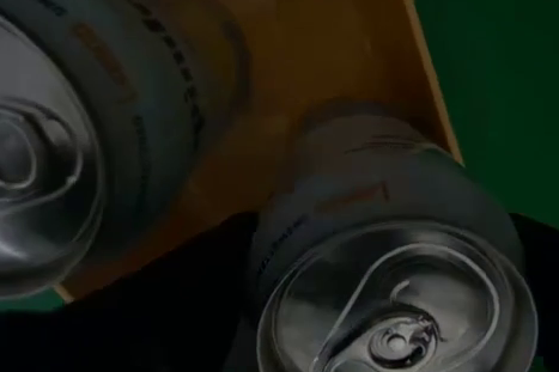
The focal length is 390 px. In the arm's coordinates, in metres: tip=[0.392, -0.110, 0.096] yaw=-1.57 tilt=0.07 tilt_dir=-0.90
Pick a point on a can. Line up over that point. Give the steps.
Can: pixel (389, 291)
Where the gripper would land: (371, 231)
Gap right in the image ≈ -0.002 m
Gap up in the image ≈ 0.007 m (as if seen from straight overhead; perspective puts the point's pixel below the landing spot)
Image right, in the arm's axes = (cos(yaw), sin(yaw)) = (cos(-1.57), sin(-1.57)) = (0.001, -1.000)
Image up, in the arm's axes = (-sin(yaw), cos(yaw)) = (1.000, 0.001)
Move = gap right × image right + gap up × image up = -0.002 × (0.001, -1.000) + 0.007 × (1.000, 0.001) = (0.007, 0.002) m
Goal = tip + move = (0.392, -0.110) + (0.007, 0.002) = (0.399, -0.108) m
Distance to move = √(0.007² + 0.002²) = 0.007 m
Lined up before moving (within 0.02 m)? 0.007 < 0.02, so yes
